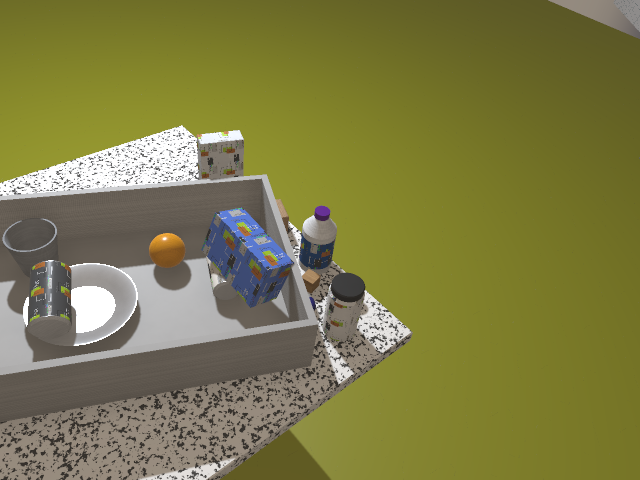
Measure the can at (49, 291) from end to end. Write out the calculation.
Real span ≈ 13.3 cm
Opposite edges: (49, 260), (49, 338)
Apparent span = 338 − 260 = 78 px
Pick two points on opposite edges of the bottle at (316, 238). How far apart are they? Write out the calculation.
Real span ≈ 6.7 cm
Opposite edges: (301, 236), (334, 242)
Apparent span = √((334 − 301)² + (242 − 236)²) = 34 px
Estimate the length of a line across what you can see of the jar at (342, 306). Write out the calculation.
Real span ≈ 6.1 cm
Opposite edges: (326, 302), (360, 311)
Apparent span = √((360 − 326)² + (311 − 302)²) = 35 px
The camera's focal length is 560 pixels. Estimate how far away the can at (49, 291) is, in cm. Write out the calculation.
Distance = focal length × real span / apparent span = 560 × 13.3 / 78 = 95.5 cm
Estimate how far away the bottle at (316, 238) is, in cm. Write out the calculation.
Distance = focal length × real span / apparent span = 560 × 6.7 / 34 = 110.4 cm
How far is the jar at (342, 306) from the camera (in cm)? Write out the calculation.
Distance = focal length × real span / apparent span = 560 × 6.1 / 35 = 97.6 cm
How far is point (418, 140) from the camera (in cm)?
299.8
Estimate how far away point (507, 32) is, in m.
4.246
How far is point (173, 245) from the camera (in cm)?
106.7
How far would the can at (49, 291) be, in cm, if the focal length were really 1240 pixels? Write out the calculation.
Distance = focal length × real span / apparent span = 1240 × 13.3 / 78 = 211.4 cm
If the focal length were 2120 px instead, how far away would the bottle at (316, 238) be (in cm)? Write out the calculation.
Distance = focal length × real span / apparent span = 2120 × 6.7 / 34 = 417.8 cm
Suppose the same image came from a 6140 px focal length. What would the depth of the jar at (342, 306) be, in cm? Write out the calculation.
Distance = focal length × real span / apparent span = 6140 × 6.1 / 35 = 1070.1 cm
